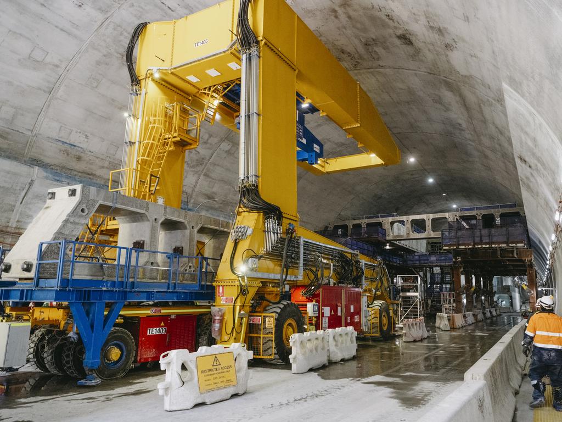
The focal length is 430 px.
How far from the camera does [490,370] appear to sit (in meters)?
5.47

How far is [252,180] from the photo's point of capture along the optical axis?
9.98 m

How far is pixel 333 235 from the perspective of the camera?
3130 cm

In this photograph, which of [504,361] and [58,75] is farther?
[58,75]

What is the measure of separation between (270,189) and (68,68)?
7.98 m

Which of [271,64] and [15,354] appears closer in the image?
[15,354]

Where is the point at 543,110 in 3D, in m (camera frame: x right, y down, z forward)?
(4.29, -1.65, 7.11)

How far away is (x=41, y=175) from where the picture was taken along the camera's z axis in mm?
13898

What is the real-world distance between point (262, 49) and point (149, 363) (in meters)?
7.91

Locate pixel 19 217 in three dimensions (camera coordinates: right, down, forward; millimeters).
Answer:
(-8313, 218, 13789)

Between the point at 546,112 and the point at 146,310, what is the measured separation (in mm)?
8253

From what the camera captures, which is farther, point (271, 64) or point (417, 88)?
point (417, 88)

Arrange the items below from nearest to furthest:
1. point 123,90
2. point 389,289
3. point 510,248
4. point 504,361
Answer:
point 504,361, point 123,90, point 389,289, point 510,248

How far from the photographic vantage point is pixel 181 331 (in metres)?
9.90

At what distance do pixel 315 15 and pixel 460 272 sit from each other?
76.8 ft

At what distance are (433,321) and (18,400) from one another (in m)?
27.8

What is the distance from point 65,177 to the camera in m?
14.7

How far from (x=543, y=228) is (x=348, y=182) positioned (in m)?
13.1

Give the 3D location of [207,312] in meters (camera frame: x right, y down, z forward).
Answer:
(-1.81, 2.49, 10.62)

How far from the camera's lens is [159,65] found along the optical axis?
12109 mm

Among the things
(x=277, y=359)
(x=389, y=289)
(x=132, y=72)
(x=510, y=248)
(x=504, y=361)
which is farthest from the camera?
(x=510, y=248)

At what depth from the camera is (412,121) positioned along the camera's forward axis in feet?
69.7

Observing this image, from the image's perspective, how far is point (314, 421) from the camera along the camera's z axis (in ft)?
17.3
